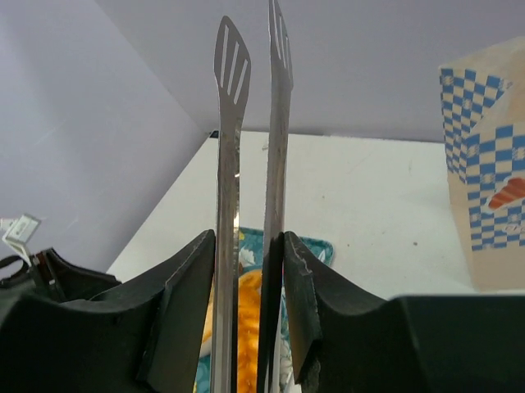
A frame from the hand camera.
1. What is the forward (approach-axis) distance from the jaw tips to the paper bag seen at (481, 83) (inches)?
About 7.9in
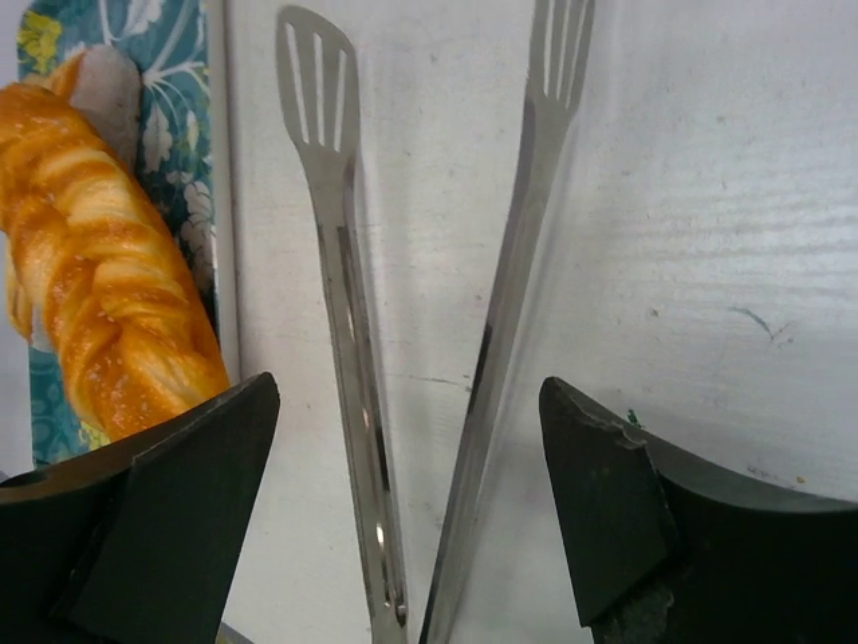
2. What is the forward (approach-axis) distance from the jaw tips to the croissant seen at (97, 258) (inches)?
About 4.2in
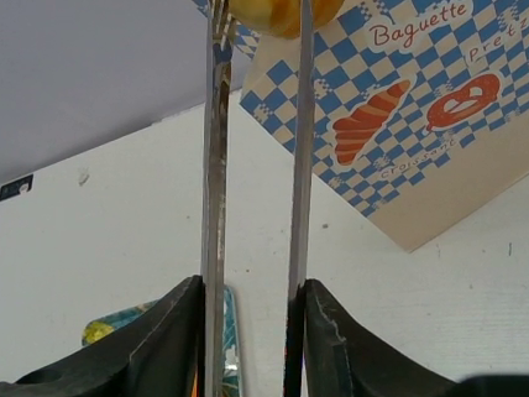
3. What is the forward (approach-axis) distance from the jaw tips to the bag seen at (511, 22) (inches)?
About 7.4in
